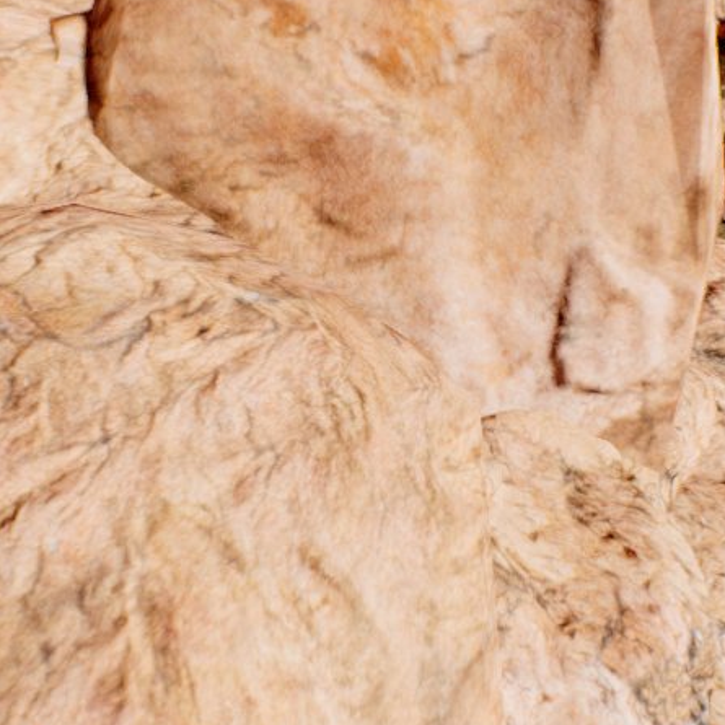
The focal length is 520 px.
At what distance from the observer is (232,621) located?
2.21 metres

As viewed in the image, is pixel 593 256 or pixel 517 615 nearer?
pixel 517 615

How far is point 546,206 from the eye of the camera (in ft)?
13.2

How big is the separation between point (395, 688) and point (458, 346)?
2.60 m

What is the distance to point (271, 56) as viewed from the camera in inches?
169

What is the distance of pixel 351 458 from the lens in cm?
272

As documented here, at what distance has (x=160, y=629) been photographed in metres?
2.13

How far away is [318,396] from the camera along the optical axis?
293 cm

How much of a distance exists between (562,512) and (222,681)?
278cm

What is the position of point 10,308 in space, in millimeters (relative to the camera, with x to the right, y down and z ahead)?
(-2022, -326, 3110)

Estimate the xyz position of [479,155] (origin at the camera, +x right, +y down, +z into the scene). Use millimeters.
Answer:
(948, -1670, 4021)

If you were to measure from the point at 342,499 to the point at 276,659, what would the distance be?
706 millimetres

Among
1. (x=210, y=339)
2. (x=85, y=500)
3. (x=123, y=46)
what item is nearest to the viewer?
(x=85, y=500)

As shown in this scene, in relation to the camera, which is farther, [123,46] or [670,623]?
[123,46]

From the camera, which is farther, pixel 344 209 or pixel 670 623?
pixel 344 209

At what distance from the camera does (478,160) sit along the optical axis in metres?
4.03

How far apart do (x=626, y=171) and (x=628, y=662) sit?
3410mm

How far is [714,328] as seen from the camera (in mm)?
9181

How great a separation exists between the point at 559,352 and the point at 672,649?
211 centimetres

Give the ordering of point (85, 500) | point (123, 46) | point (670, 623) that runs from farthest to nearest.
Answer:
1. point (123, 46)
2. point (670, 623)
3. point (85, 500)

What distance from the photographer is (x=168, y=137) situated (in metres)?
4.75

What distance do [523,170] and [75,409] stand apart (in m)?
3.49

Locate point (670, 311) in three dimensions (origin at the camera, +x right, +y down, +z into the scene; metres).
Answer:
(2.50, -0.42, 4.07)
